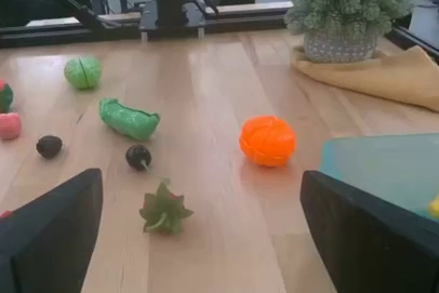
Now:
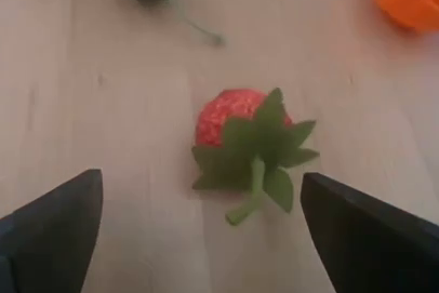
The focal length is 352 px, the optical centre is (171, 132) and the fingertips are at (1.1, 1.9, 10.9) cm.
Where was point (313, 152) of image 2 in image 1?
[190, 211]
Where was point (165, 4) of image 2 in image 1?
[146, 170]
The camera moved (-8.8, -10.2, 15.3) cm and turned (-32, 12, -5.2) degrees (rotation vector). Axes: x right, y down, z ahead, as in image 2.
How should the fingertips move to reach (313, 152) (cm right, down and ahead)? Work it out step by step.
Match in image 1: (190, 211)
Lens distortion: small
With the camera's turn undone = (190, 211) rotated by (32, -12, 5.2) degrees = (115, 5)
Parallax in x = 115 - 313 = -198 px
Pixels from centre = 115 - 171 = -56 px
Depth = (focal length * move right - pixels from centre * move ahead) / parallax = (352 * (-8.8) - (-56) * 15.3) / (-198) = (-3097.6 - (-856.8)) / (-198) = -2240.8 / (-198) = 11.3 cm
Right of the camera = (x - centre x) * depth / focal length = (313 - 171) * 11.3 / 352 = 4.6 cm
Down from the camera = (y - centre y) * depth / focal length = (152 - 132) * 11.3 / 352 = 0.6 cm
From the fingertips = (right, down, depth) - fingertips = (4.6, 0.6, 11.3) - (1.1, 1.9, 10.9) = (3.5, -1.3, 0.4) cm
Is that point where the fingertips would close? maybe
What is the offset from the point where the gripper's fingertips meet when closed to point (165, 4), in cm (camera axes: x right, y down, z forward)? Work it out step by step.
Match in image 1: (146, 170)
Lens distortion: small
With the camera's turn undone = (146, 170) rotated by (32, -12, 5.2) degrees = (67, -49)
Parallax in x = 67 - 165 = -98 px
Pixels from centre = 67 - 171 = -104 px
Depth = (focal length * move right - pixels from centre * move ahead) / parallax = (352 * (-8.8) - (-104) * 15.3) / (-98) = (-3097.6 - (-1591.2)) / (-98) = -1506.4 / (-98) = 15.4 cm
Right of the camera = (x - centre x) * depth / focal length = (165 - 171) * 15.4 / 352 = -0.3 cm
Down from the camera = (y - centre y) * depth / focal length = (4 - 132) * 15.4 / 352 = -5.6 cm
From the fingertips = (right, down, depth) - fingertips = (-0.3, -5.6, 15.4) - (1.1, 1.9, 10.9) = (-1.4, -7.5, 4.5) cm
Is that point where the fingertips would close? no
